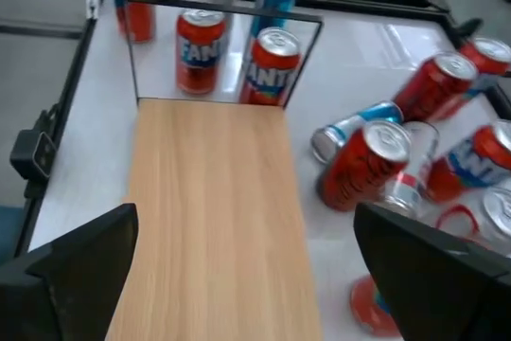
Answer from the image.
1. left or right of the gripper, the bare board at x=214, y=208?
left
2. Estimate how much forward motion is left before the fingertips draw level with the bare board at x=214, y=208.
0.203 metres
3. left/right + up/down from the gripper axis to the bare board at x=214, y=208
left: 0.014 metres and down: 0.102 metres
